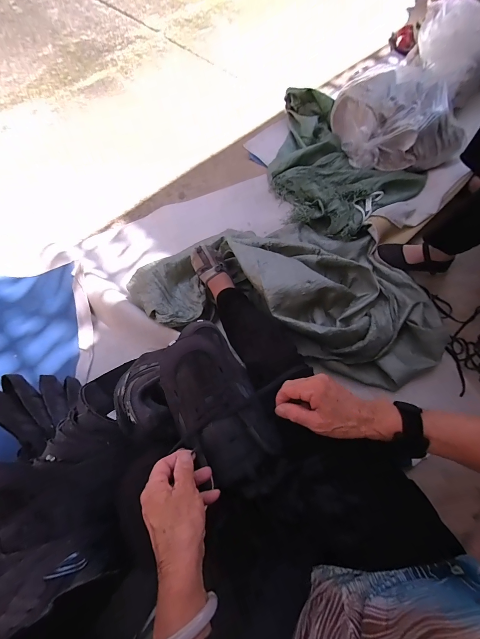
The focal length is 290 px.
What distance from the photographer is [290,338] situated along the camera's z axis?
768mm

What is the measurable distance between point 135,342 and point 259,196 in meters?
0.683

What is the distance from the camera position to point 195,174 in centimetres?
107.3

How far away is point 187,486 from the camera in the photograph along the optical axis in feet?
0.983

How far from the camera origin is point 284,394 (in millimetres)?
367

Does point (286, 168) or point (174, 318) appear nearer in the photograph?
point (174, 318)

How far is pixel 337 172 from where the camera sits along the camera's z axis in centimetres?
106.6

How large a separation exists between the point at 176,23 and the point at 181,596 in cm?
239.7

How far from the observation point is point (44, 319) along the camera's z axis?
849 millimetres

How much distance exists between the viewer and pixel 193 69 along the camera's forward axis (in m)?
1.441

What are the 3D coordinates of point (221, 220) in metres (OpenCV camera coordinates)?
(-0.065, -0.346, 0.997)

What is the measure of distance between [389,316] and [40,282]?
1.022 meters

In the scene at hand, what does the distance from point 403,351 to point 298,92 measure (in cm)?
109.3

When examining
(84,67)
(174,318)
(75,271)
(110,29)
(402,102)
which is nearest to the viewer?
(174,318)

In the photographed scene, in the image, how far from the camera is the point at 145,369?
515 millimetres

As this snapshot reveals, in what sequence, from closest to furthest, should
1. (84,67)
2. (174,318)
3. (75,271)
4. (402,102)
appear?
(174,318) → (75,271) → (402,102) → (84,67)

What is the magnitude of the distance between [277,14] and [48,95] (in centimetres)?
133.5

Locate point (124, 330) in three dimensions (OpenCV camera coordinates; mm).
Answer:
(-325, 32, 803)

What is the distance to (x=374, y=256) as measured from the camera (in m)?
0.942

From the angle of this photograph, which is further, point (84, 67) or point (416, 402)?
point (84, 67)

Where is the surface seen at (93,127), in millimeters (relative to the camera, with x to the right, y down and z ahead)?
(-702, -919, 1367)

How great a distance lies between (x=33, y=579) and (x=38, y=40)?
2.312m

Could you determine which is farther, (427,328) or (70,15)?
(70,15)
